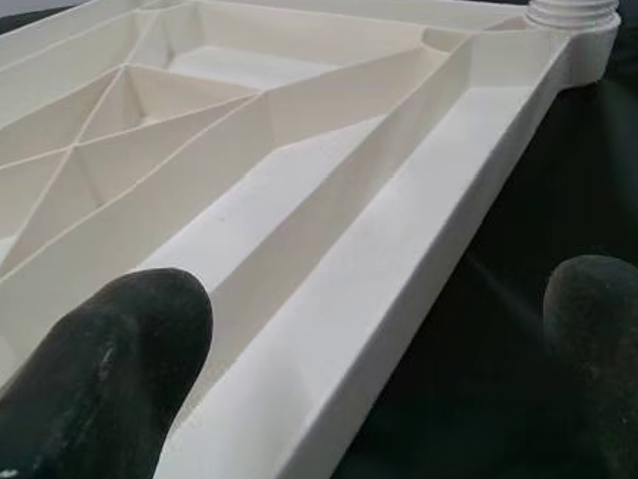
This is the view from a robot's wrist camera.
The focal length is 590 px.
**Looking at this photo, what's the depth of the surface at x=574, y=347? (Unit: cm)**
roughly 9.3 centimeters

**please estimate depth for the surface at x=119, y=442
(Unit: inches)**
roughly 2.7 inches

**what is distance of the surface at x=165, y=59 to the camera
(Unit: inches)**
roughly 16.1 inches

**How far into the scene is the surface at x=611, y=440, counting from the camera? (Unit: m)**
roughly 0.082 meters

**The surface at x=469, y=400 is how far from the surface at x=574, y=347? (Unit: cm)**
roughly 9.3 centimeters

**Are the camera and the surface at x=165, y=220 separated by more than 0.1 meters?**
yep

